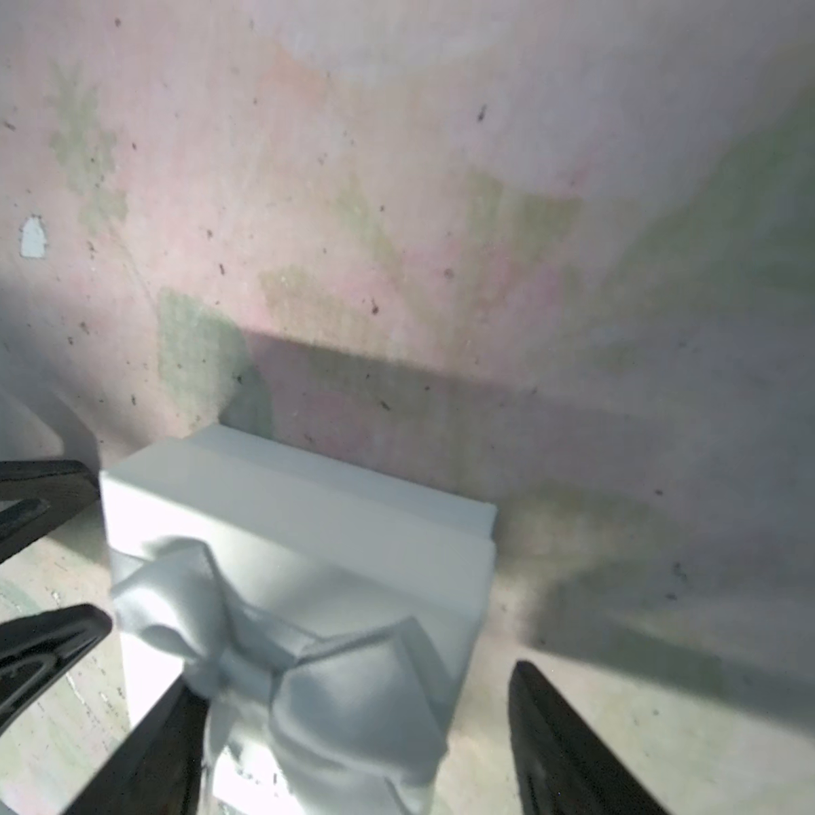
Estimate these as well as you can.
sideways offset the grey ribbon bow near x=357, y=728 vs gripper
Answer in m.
My estimate is 0.001 meters to the right.
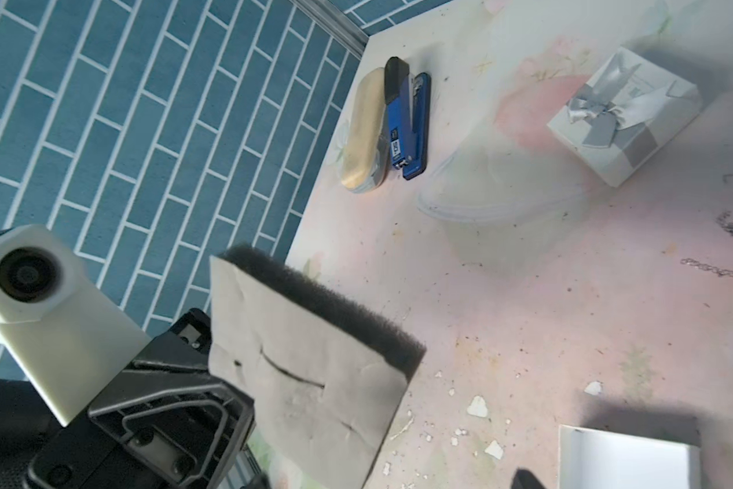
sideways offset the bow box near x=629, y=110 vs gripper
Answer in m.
My estimate is 0.183 meters to the right.
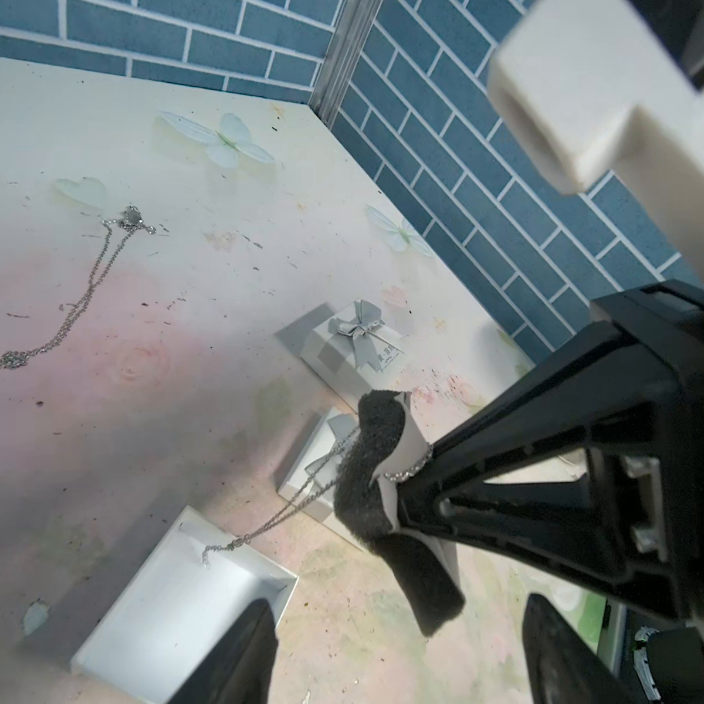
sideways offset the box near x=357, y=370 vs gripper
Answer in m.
My estimate is 0.032 meters to the left.
